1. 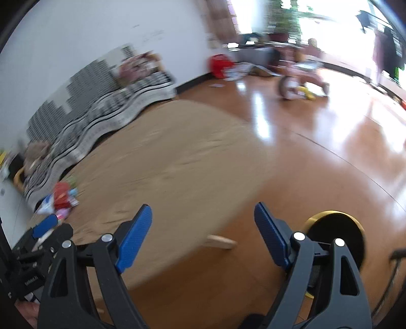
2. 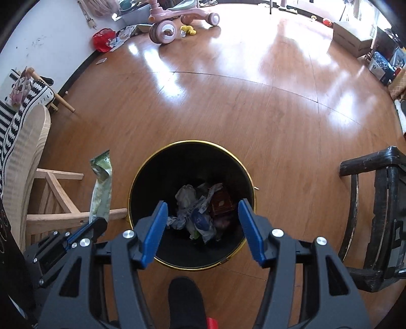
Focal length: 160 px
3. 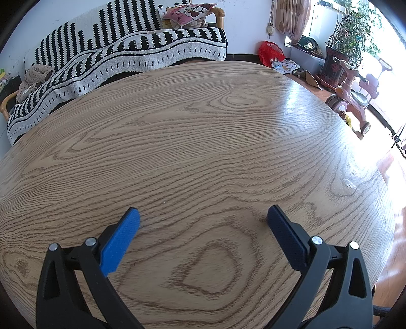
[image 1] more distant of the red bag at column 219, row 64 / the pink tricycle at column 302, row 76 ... The red bag.
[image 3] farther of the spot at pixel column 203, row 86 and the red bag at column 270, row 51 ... The red bag at column 270, row 51.
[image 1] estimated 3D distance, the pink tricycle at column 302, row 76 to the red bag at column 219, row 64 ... 118.2 cm.
